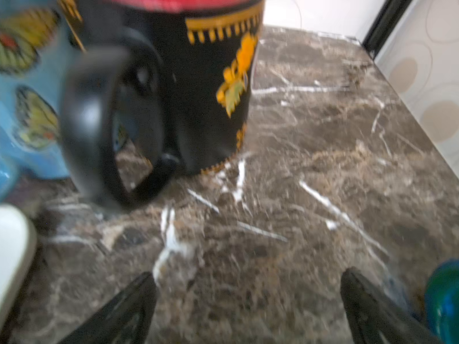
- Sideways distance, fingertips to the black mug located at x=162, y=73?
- Left 3.9 cm
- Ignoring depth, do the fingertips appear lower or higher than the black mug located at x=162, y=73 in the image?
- Lower
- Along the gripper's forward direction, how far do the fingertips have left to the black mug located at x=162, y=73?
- 3.7 cm
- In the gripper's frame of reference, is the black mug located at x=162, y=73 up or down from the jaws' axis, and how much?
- Up 8.5 cm
